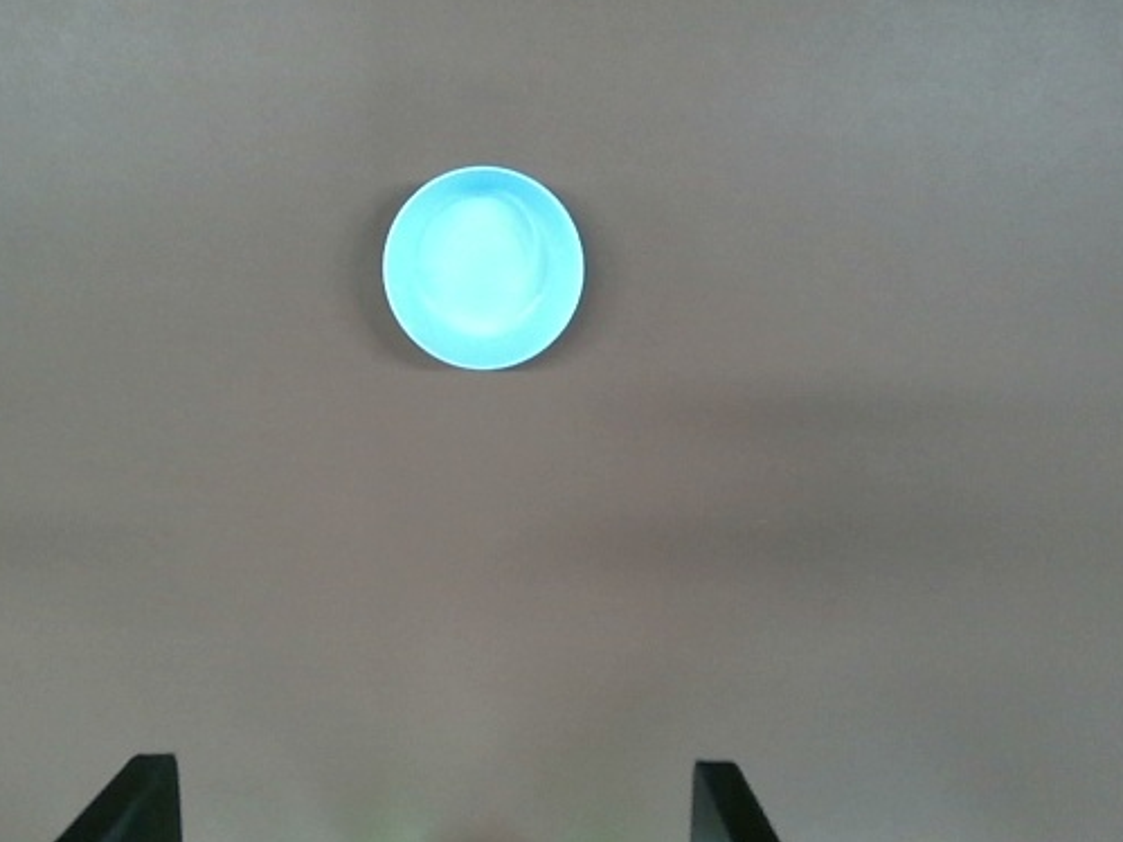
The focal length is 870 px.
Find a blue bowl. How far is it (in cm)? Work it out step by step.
Pixel: (484, 248)
Endpoints: (482, 167), (482, 368)
Span in pixels = 368 − 167 = 201 px
True span ≈ 12.2 cm
Depth = focal length × true span ÷ span in pixels = 870 × 12.2 ÷ 201 = 52.8 cm
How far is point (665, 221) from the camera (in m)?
0.560
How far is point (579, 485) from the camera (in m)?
0.612
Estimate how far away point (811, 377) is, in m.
0.596
